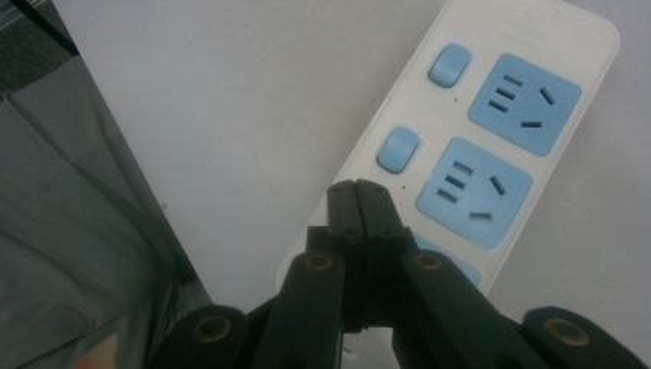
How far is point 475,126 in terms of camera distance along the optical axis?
0.430 feet

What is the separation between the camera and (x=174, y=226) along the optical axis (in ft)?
0.54

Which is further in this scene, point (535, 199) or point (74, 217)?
point (74, 217)

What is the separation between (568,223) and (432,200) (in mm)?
72

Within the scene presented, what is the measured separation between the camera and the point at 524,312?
0.14 metres

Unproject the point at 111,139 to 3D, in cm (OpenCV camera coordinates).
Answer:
(-14.3, -3.0, 22.3)

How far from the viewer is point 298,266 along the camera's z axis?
0.227ft

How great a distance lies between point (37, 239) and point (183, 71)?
0.466 feet

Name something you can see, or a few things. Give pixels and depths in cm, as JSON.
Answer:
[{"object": "power strip", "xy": [493, 116], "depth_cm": 13.1}, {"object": "blue switch", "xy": [398, 149], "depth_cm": 13.0}]

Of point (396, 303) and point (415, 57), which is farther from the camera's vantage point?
point (415, 57)

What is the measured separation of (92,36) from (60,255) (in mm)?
134

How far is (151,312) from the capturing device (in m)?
0.22

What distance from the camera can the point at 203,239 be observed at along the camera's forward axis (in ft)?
0.53

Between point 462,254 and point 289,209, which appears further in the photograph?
point 289,209

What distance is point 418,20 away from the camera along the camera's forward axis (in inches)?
6.77

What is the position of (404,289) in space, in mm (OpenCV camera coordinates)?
(16, 22, 68)

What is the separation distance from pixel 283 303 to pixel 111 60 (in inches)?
7.53

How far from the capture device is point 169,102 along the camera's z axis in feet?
0.58
